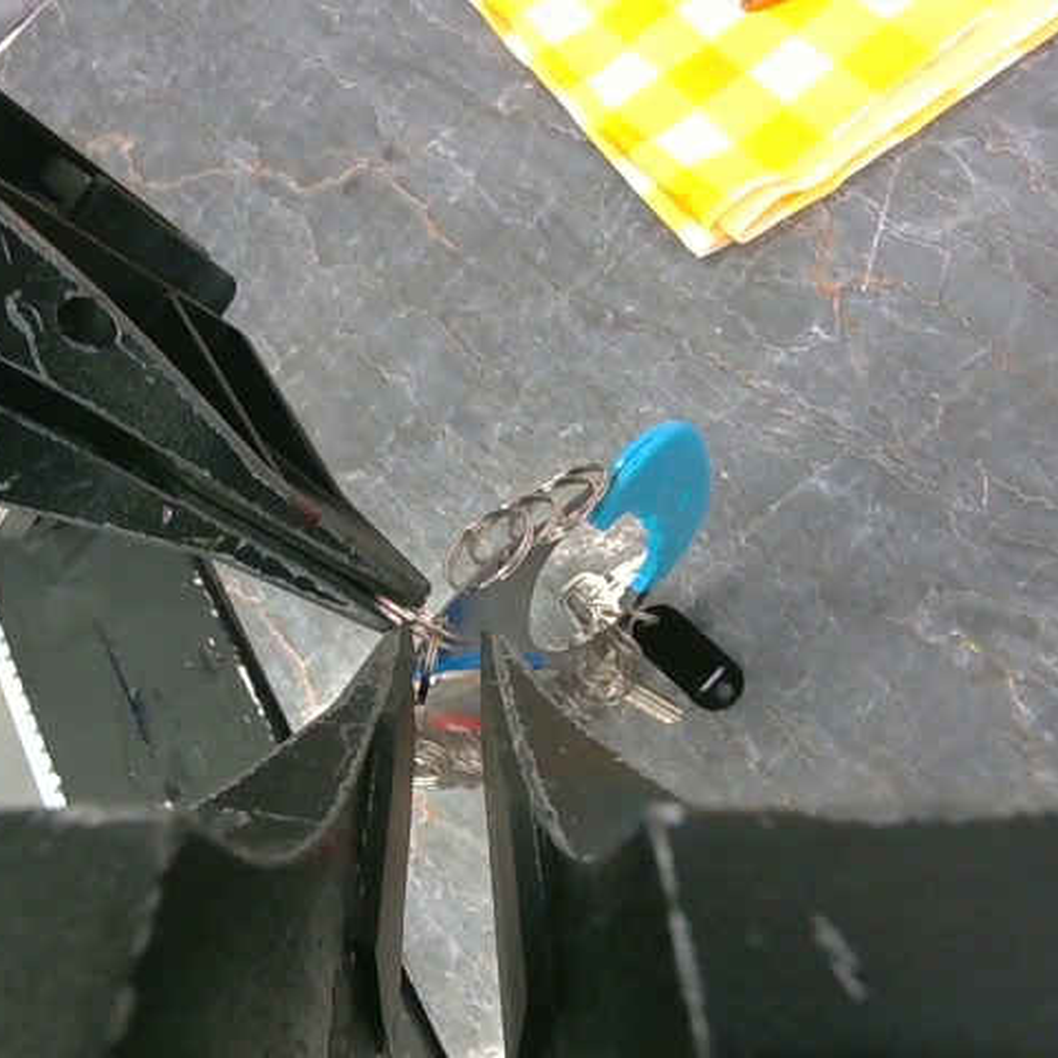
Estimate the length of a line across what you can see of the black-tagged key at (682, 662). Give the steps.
Physical size: about 2.1 cm
Edges: (668, 678), (706, 638)
Apparent size = sqrt((706 - 668)^2 + (678 - 638)^2) = 55 px
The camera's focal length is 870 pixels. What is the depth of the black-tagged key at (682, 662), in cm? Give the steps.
Distance = focal length * physical size / apparent size = 870 * 2.1 / 55 = 33.2 cm
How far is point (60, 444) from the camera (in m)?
0.138
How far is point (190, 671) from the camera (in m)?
0.409
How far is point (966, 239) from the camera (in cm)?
33.3
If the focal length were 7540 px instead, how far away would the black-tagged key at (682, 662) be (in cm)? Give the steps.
Distance = focal length * physical size / apparent size = 7540 * 2.1 / 55 = 287.9 cm
